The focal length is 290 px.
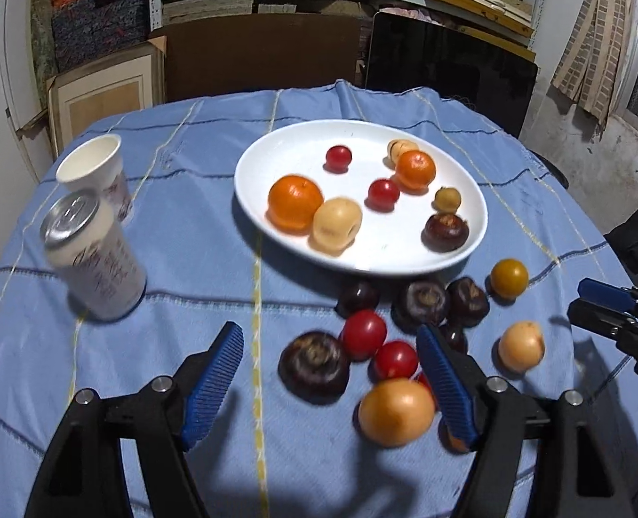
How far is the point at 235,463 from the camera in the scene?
0.138 m

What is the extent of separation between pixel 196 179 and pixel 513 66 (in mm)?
1582

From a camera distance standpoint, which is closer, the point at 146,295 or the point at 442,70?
the point at 146,295

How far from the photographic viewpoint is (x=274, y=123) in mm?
412

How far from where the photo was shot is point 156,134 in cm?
38.2

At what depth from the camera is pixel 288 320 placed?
0.204 m

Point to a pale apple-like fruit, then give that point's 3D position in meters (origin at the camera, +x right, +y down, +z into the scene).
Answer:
[337, 224], at (0.013, -0.025, 0.213)

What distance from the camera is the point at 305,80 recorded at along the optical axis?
107.6 centimetres

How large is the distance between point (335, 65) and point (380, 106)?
2.581 feet

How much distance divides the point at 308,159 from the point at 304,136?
3.7 cm

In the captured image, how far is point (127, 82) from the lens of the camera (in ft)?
2.750

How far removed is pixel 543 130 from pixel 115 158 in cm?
186.0

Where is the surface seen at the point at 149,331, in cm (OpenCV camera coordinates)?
(-12.8, 5.5, 18.7)

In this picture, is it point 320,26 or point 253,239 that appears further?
point 320,26

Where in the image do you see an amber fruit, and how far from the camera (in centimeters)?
(395, 411), 13.9 centimeters

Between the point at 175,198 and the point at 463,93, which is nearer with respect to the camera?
the point at 175,198

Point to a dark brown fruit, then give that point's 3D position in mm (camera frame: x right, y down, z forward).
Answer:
[446,231], at (110, -23, 233)

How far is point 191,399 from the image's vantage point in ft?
0.227

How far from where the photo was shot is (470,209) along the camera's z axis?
0.270 m

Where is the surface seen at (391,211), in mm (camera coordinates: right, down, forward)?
(73, -47, 282)
